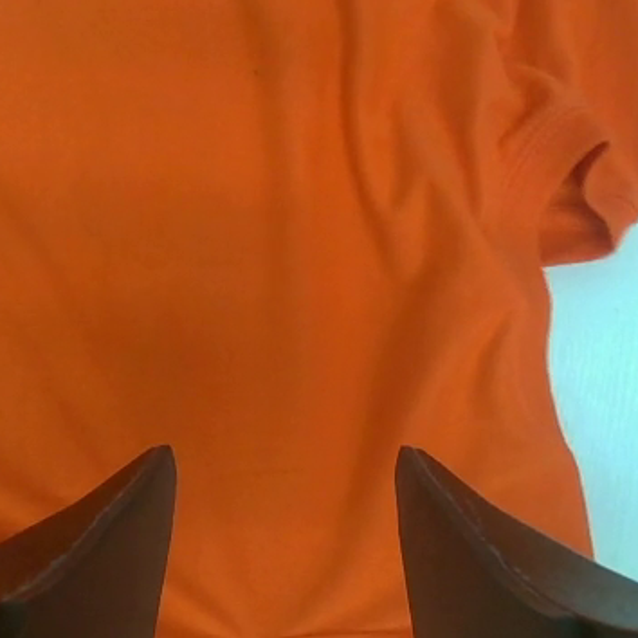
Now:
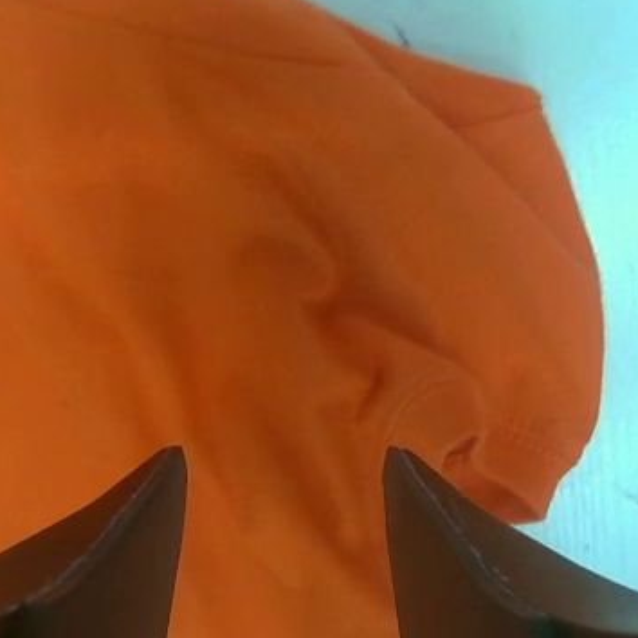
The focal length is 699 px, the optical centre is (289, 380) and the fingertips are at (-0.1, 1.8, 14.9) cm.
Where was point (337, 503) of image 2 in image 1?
[457, 210]
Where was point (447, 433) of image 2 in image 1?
[577, 143]
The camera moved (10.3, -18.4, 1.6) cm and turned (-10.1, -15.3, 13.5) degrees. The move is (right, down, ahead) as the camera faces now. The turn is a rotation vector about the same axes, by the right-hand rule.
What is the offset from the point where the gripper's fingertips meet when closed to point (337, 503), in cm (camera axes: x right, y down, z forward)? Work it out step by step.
Match in image 1: (457, 210)
Lens distortion: small
Without the rotation = (457, 210) rotated by (10.1, 15.3, -13.5) degrees = (622, -20)
Disparity in y = -20 - 503 = -523 px
Pixels from centre = -20 - 380 = -400 px
Depth = (focal length · move down - pixels from centre · move ahead) / disparity = (699 · (-18.4) - (-400) · 1.6) / (-523) = (-12861.6 - (-640)) / (-523) = -12221.6 / (-523) = 23.4 cm
Right of the camera = (x - centre x) · depth / focal length = (337 - 289) · 23.4 / 699 = 1.6 cm
Down from the camera = (y - centre y) · depth / focal length = (503 - 380) · 23.4 / 699 = 4.1 cm
Offset = (right, down, depth) - fingertips = (1.6, 4.1, 23.4) - (-0.1, 1.8, 14.9) = (1.7, 2.3, 8.5) cm
Between the fingers? no
